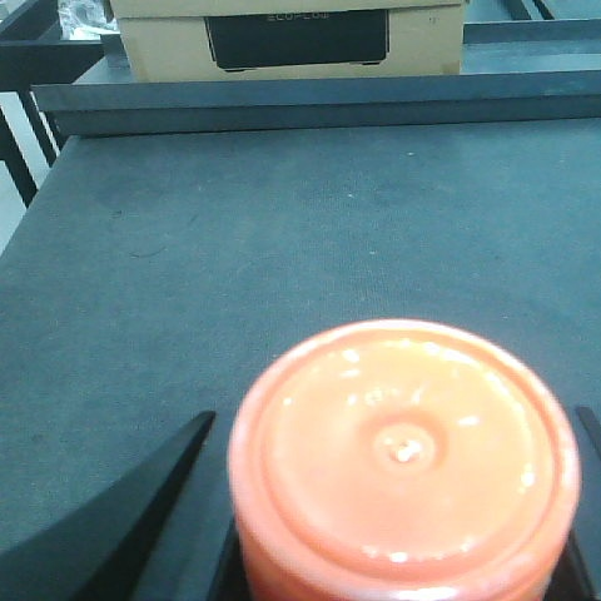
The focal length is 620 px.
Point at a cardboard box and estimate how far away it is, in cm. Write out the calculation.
Pixel: (178, 40)
Opposite edges: (123, 40), (461, 40)
Apparent span = 461 − 123 = 338 px
Physical span ≈ 44.2 cm
Depth = focal length × physical span / apparent span = 620 × 44.2 / 338 = 81.1 cm
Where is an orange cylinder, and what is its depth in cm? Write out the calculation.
Pixel: (403, 457)
Opposite edges: (228, 460), (577, 460)
Apparent span = 577 − 228 = 349 px
Physical span ≈ 4.8 cm
Depth = focal length × physical span / apparent span = 620 × 4.8 / 349 = 8.5 cm
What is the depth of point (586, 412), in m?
0.11
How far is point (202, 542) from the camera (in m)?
0.08
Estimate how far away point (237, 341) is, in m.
0.60
